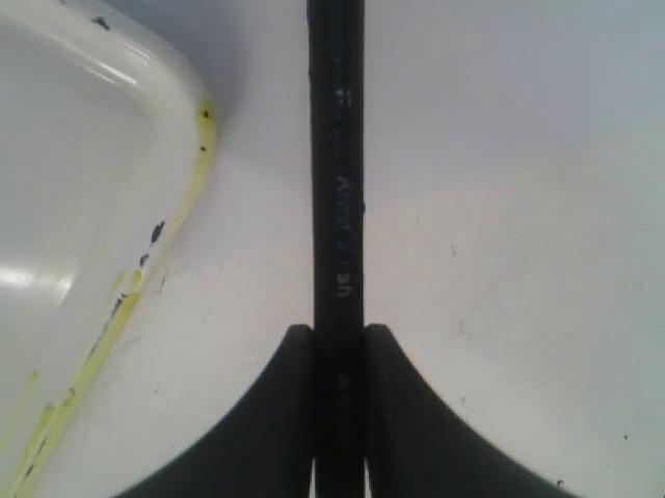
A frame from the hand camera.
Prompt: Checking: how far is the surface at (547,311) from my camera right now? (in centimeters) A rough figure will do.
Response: Somewhere near 22 centimeters.

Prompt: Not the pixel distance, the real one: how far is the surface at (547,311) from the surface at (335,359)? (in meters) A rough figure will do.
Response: Best guess: 0.14 meters.

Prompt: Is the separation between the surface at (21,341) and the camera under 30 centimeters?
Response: yep

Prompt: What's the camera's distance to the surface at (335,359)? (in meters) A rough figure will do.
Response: Estimated at 0.10 meters.

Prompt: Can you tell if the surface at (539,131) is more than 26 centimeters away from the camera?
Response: nope

